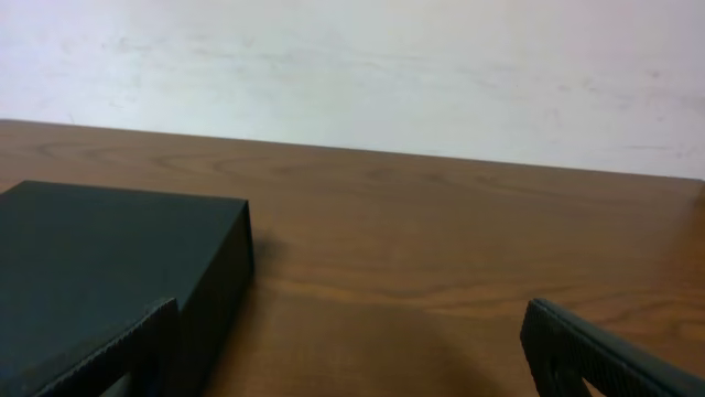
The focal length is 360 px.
Determine the left-right offset of the container located at column 99, row 265 from the fingertips.
a. right by 16.6 cm
b. left by 16.6 cm
b. left by 16.6 cm
By how much should the gripper move forward to bring its tips level with the container located at column 99, row 265?
a. 12.1 cm
b. 6.3 cm
c. 23.4 cm
a. 12.1 cm
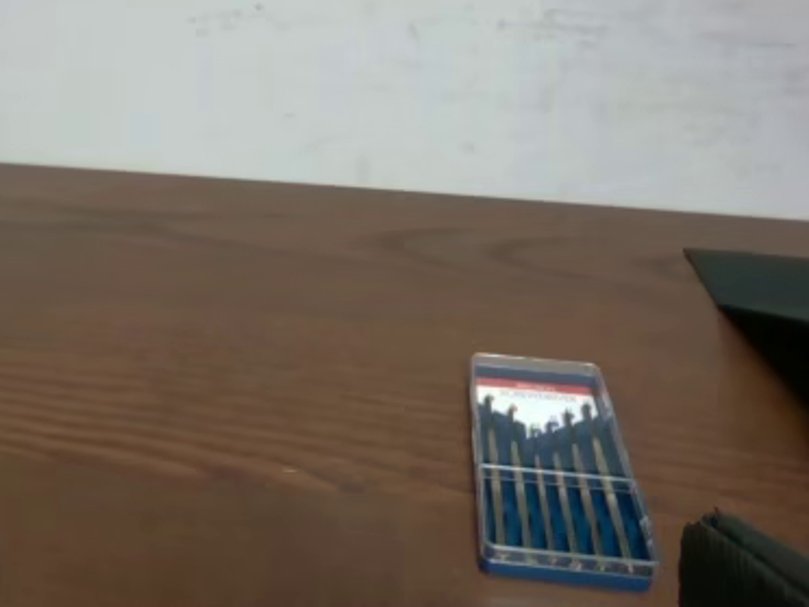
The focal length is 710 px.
Determine the left-right offset of the blue screwdriver-set case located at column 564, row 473 from the fingertips.
a. right by 10.1 cm
b. left by 10.1 cm
a. right by 10.1 cm
By how much should the gripper move forward to bring its tips level with the blue screwdriver-set case?
a. 12.8 cm
b. 18.0 cm
b. 18.0 cm
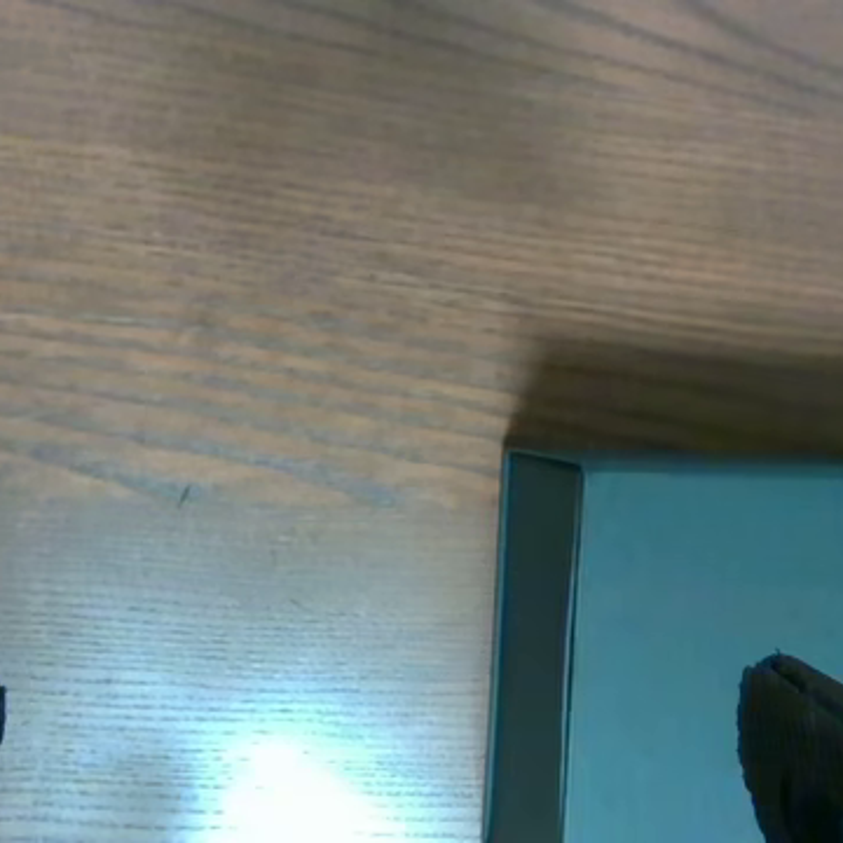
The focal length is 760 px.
Determine the left-right offset of the container located at column 790, row 633 from the fingertips.
a. left by 14.5 cm
b. right by 14.5 cm
b. right by 14.5 cm
By how much should the gripper move forward to bring its tips level with the container located at column 790, row 633?
a. 13.3 cm
b. 6.9 cm
a. 13.3 cm
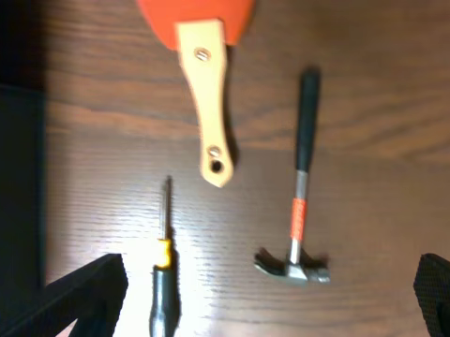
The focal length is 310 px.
Determine the left-right offset of the hammer located at column 298, row 215 from the fingertips.
a. left by 2.5 cm
b. right by 2.5 cm
b. right by 2.5 cm
By how much should the gripper move forward to bring its tips level with the hammer located at column 298, row 215?
a. 14.9 cm
b. 29.5 cm
a. 14.9 cm
